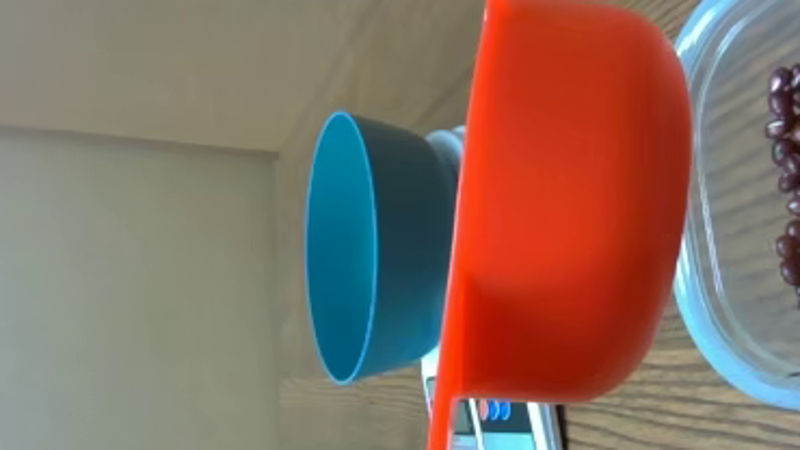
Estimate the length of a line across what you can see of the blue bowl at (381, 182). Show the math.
Actual span ≈ 14.1 cm
Edges: (364, 375), (389, 126)
Apparent span = √((389 − 364)² + (375 − 126)²) = 250 px
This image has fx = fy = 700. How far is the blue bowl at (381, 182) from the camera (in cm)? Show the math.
Distance = focal length × actual span ÷ apparent span = 700 × 14.1 ÷ 250 = 39.5 cm
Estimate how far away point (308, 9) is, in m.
0.72
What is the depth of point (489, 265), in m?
0.10
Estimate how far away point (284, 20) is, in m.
0.74
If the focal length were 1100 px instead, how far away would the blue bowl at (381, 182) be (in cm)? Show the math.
Distance = focal length × actual span ÷ apparent span = 1100 × 14.1 ÷ 250 = 62.0 cm
